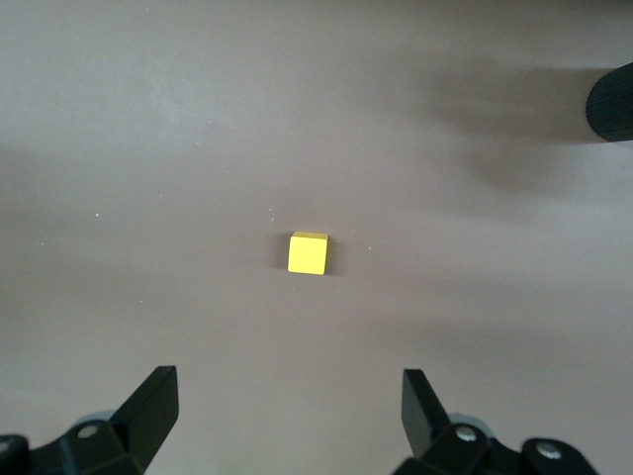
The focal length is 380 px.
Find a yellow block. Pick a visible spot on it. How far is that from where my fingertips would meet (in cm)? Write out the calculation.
Where the fingertips would meet: pixel (293, 378), depth ≈ 16.4 cm
Yellow block: pixel (309, 246), depth ≈ 52.2 cm
Ahead = object depth − fingertip depth = 52.2 − 16.4 = 35.8 cm
Right of the fingertips ≈ -0.3 cm
Down from the fingertips ≈ -4.9 cm
Total distance = √(ahead² + right² + down²) = √(35.8² + (-0.3)² + (-4.9)²) = 36.1 cm
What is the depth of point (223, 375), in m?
0.62
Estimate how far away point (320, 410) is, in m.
0.62
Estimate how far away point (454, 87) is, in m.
0.52
